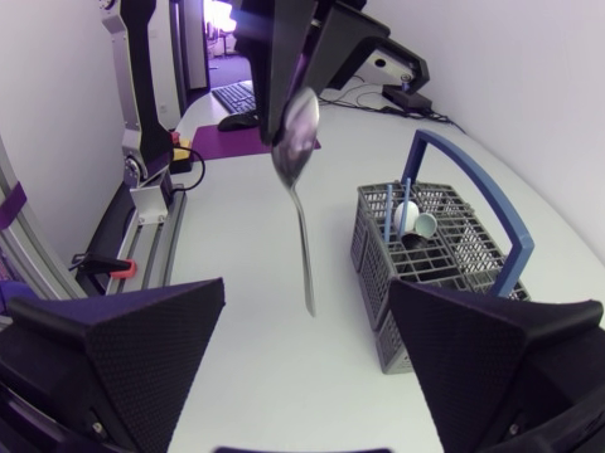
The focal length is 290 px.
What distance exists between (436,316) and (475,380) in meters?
0.024

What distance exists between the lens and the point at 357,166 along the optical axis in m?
0.651

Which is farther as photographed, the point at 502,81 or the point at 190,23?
the point at 190,23

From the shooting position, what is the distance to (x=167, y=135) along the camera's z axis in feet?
1.312

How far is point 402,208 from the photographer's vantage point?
0.964 ft

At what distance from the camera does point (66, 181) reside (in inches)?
48.27

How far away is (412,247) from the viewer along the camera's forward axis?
0.280 m

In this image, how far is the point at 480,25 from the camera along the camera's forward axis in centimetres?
63.0

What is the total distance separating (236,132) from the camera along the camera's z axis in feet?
2.632

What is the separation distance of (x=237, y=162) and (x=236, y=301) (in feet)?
1.279

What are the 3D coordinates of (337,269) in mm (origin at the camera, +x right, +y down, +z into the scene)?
(51, 64, 419)

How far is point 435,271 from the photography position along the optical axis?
26.0 cm

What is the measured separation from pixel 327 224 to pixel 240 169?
27.0cm

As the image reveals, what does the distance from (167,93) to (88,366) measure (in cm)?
307.4

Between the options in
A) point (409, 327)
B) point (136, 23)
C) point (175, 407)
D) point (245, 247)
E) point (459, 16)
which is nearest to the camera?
point (175, 407)

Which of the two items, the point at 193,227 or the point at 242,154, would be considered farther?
the point at 242,154

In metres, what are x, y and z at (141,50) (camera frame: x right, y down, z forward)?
(-0.226, -0.240, 0.296)
